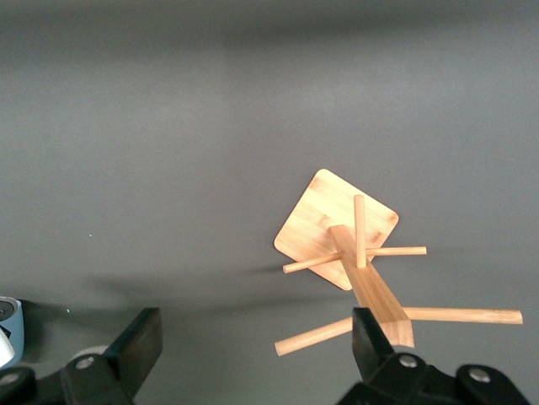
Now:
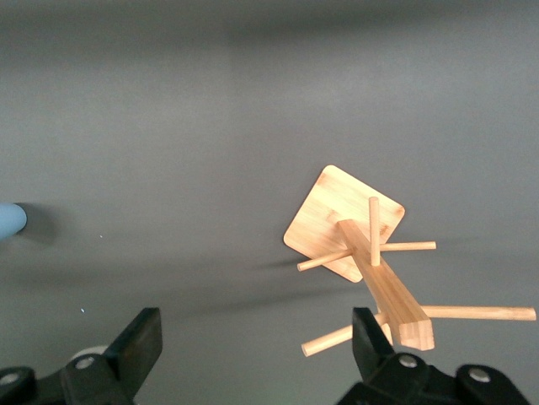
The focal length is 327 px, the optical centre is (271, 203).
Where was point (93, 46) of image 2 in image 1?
[90, 45]
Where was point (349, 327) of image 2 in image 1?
[327, 327]
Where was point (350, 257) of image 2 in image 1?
[339, 262]
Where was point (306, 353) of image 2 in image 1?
[280, 353]
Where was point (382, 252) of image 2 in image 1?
[373, 257]
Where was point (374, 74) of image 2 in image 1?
[369, 79]
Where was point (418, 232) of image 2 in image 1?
[412, 240]
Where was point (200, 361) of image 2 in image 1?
[186, 368]
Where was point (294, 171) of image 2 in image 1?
[286, 175]
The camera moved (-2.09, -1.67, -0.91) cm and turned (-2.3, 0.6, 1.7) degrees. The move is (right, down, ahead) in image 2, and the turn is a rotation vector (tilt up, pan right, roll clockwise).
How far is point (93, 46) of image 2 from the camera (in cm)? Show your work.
Same point in image 1: (90, 45)
Lens distortion: small
Without the rotation = (90, 45) rotated by (2.3, -0.6, -1.7) degrees = (77, 33)
Parallax in x = 77 − 93 = -16 px
Pixels from centre = 77 − 271 = -194 px
Depth = (focal length × move right − pixels from centre × move ahead) ÷ parallax = (327 × (-2.09) − (-194) × (-0.91)) ÷ (-16) = (-683.43 − 176.54) ÷ (-16) = -859.97 ÷ (-16) = 53.7 cm
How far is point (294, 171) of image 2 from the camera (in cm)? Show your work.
Same point in image 1: (286, 175)
Lens distortion: small
Without the rotation = (286, 175) rotated by (2.3, -0.6, -1.7) degrees = (282, 161)
Parallax in x = 282 − 294 = -12 px
Pixels from centre = 282 − 271 = 11 px
Depth = (focal length × move right − pixels from centre × move ahead) ÷ parallax = (327 × (-2.09) − 11 × (-0.91)) ÷ (-12) = (-683.43 − (-10.01)) ÷ (-12) = -673.42 ÷ (-12) = 56.1 cm
